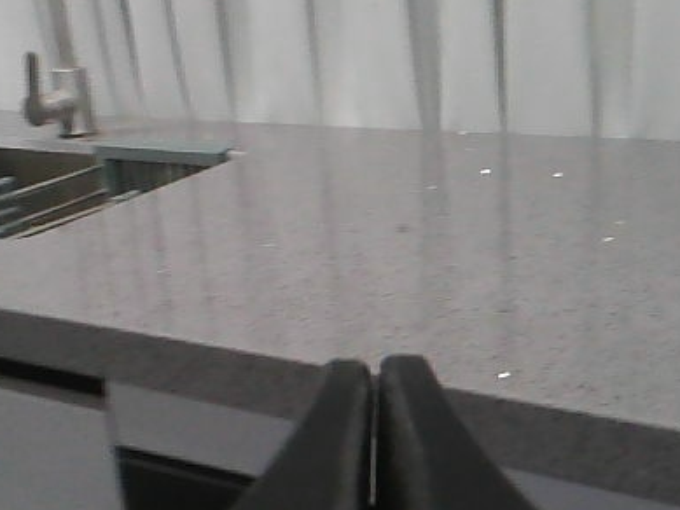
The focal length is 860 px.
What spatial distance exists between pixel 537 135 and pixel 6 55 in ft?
3.061

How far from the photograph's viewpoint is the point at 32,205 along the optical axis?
1.106 metres

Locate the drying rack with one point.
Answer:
[30, 203]

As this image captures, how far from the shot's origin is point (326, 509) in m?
0.080

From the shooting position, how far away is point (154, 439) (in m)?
0.595

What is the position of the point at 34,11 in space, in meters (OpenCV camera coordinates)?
(-0.491, -0.393, 1.390)

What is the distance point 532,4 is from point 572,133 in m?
0.161

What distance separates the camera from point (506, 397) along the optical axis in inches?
17.82

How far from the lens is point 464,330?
0.528 m

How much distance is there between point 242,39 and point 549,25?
1.460ft

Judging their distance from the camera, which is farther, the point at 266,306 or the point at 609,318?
the point at 266,306

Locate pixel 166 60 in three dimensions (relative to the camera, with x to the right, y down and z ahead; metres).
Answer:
(-0.258, -0.292, 1.281)

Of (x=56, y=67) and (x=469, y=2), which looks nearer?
(x=469, y=2)

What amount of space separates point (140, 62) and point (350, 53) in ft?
1.170

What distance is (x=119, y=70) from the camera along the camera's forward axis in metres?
1.330

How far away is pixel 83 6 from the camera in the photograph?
4.332 ft

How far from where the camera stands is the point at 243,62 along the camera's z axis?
1.224 meters

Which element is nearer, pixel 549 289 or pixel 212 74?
pixel 549 289
